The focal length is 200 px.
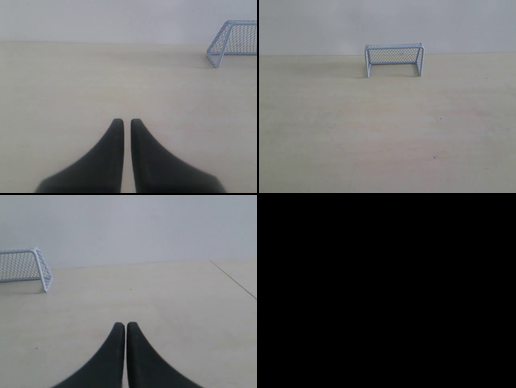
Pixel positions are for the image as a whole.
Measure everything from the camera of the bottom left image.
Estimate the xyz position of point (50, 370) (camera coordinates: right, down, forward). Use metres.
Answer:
(-0.128, 0.142, 0.329)

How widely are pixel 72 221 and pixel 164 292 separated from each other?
1.145 feet

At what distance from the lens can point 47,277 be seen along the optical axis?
1.906 ft

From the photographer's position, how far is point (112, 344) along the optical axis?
88mm

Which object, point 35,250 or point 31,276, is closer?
point 35,250

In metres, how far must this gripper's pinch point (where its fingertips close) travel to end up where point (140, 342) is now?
0.030

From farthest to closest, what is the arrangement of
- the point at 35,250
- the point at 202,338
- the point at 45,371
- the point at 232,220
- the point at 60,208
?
the point at 232,220, the point at 60,208, the point at 35,250, the point at 202,338, the point at 45,371

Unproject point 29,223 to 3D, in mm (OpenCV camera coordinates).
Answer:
(-295, -179, 596)

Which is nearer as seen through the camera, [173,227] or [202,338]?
[202,338]

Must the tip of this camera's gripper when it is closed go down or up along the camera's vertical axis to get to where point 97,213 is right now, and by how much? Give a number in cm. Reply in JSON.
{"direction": "up", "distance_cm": 24.3}

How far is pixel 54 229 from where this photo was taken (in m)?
0.612

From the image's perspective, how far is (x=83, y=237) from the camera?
633mm

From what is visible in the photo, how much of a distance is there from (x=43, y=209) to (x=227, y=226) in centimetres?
57.6

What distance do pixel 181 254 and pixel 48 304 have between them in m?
0.466

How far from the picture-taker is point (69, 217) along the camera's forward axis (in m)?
0.596

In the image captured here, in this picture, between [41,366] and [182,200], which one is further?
[182,200]

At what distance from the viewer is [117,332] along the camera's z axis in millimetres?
101

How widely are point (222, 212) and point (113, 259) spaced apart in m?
0.378

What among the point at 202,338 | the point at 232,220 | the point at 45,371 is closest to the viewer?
the point at 45,371

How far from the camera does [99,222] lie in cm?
61.1

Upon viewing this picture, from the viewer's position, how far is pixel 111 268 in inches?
26.92

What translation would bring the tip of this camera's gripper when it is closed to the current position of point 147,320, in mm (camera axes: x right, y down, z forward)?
(43, 49, 314)

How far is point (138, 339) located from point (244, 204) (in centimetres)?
69.3

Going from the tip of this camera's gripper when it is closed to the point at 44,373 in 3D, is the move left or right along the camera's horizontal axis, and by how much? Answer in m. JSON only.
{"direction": "left", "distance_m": 0.134}

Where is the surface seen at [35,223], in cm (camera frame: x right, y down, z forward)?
(-27.8, -18.0, 59.8)

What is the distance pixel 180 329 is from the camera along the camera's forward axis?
408 millimetres

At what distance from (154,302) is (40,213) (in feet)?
1.375
